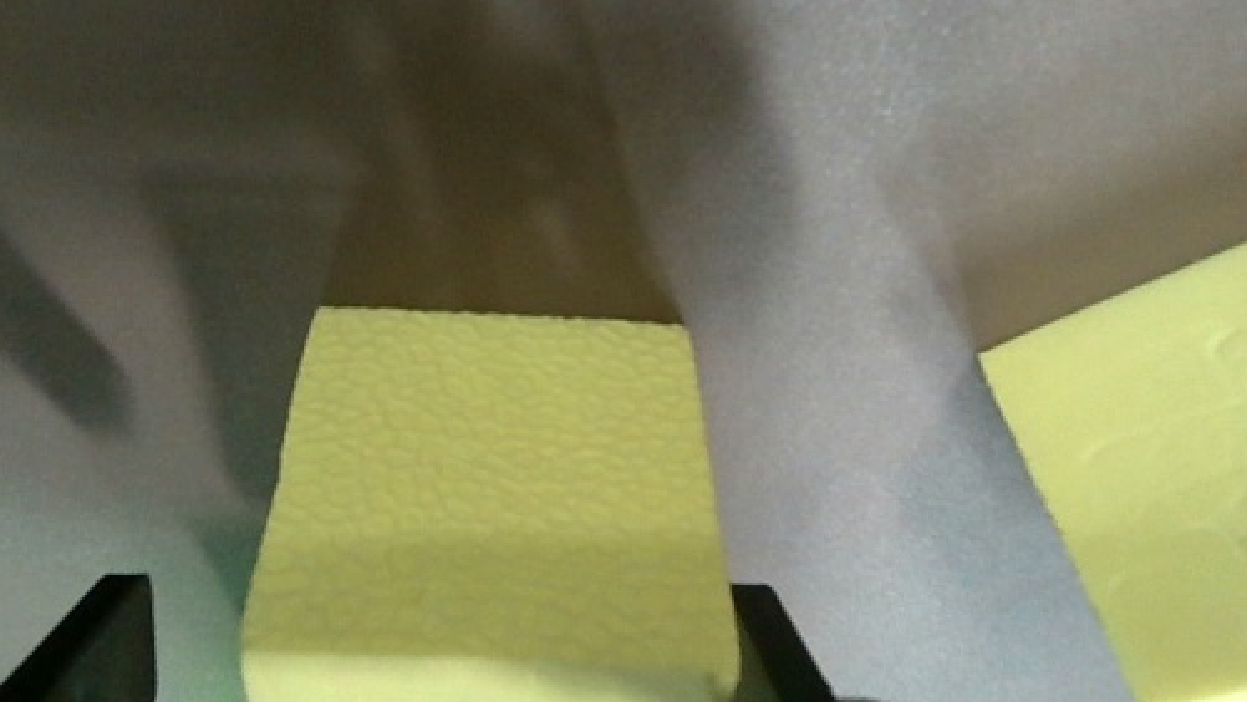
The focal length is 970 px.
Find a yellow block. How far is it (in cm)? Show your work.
Position in the image: (489, 631)
Edges: (255, 581), (725, 581)
Size in pixels = 725 - 255 = 470 px
Actual size ≈ 5.7 cm
Depth = focal length * actual size / size in pixels = 970 * 5.7 / 470 = 11.8 cm
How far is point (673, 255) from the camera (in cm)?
14.4
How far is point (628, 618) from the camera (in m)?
0.111
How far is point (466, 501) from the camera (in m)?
0.124
